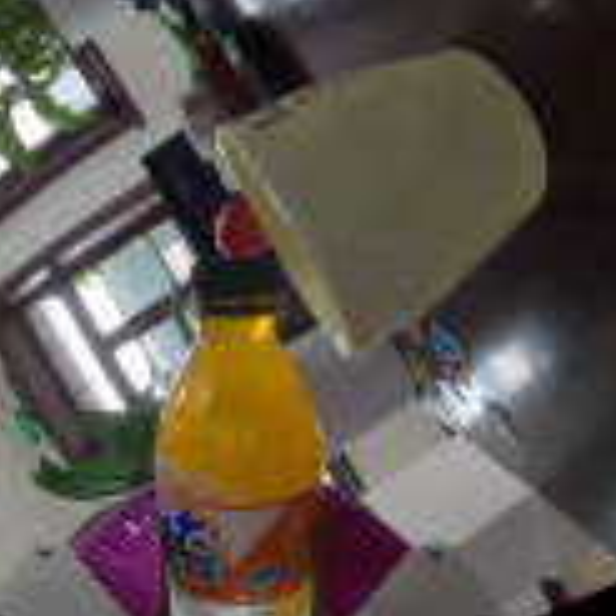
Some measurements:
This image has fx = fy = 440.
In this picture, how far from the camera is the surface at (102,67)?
310.5 centimetres

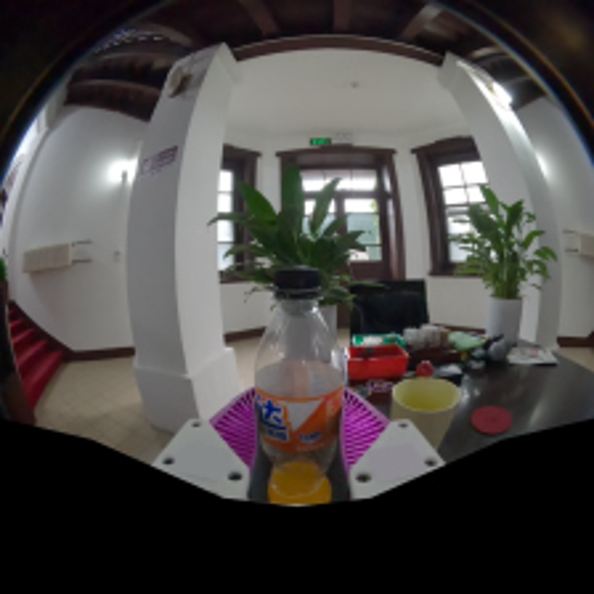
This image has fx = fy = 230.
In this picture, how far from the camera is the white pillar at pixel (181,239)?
113.2 centimetres

